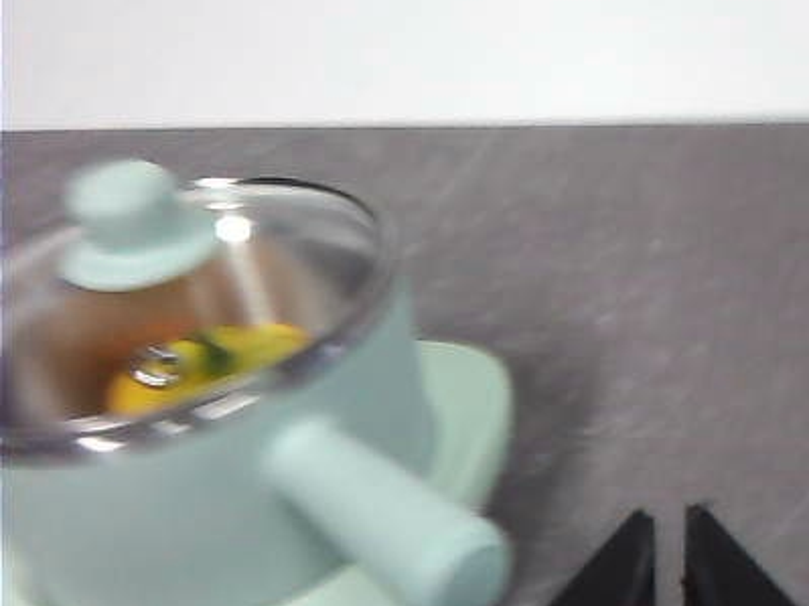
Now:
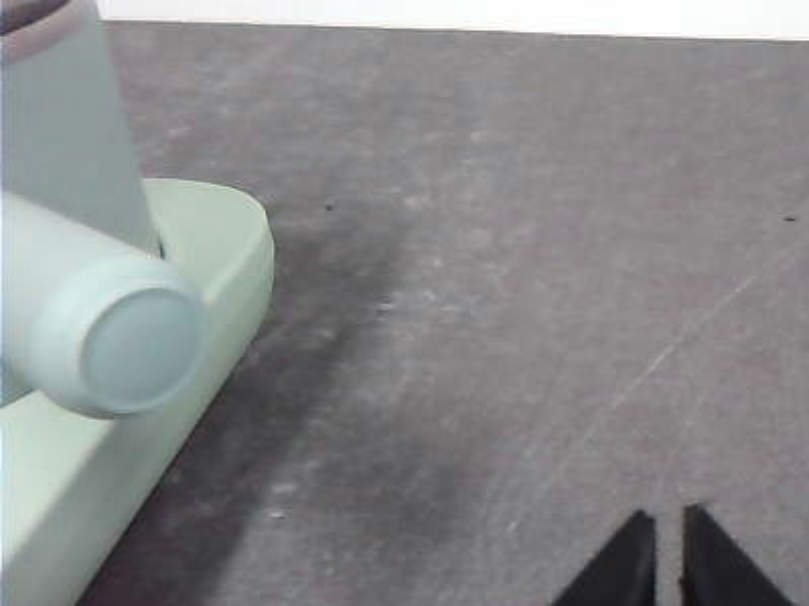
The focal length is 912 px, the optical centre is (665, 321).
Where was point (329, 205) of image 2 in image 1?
[537, 326]
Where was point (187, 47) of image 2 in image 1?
[408, 154]
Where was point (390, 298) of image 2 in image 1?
[591, 424]
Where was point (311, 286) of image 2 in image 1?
[530, 411]
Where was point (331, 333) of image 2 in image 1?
[548, 459]
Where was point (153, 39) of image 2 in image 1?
[379, 146]
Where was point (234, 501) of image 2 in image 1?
out of view
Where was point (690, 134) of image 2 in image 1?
out of view
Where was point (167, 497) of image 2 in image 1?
out of view
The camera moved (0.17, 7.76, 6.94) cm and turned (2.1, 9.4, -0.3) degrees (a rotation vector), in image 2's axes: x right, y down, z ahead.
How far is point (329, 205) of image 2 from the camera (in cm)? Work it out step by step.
In image 1: (537, 326)
Lens distortion: small
Corrected for the turn = (537, 326) rotated by (-2.1, -9.4, 0.3) degrees = (379, 359)
Disparity in y = 359 - 205 = 154 px
Pixels from centre = 359 - 321 = 38 px
Depth = (focal length · move down - pixels from centre · move ahead) / disparity = (912 · 7.76 - 38 · 6.94) / 154 = (7077.12 - 263.72) / 154 = 6813.4 / 154 = 44.2 cm
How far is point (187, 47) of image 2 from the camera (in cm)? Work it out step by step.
In image 1: (408, 154)
Lens distortion: small
Corrected for the turn = (408, 154) rotated by (-2.1, -9.4, 0.3) degrees = (240, 177)
Disparity in y = 177 - 47 = 130 px
Pixels from centre = 177 - 321 = -144 px
Depth = (focal length · move down - pixels from centre · move ahead) / disparity = (912 · 7.76 - (-144) · 6.94) / 130 = (7077.12 - (-999.36)) / 130 = 8076.48 / 130 = 62.1 cm
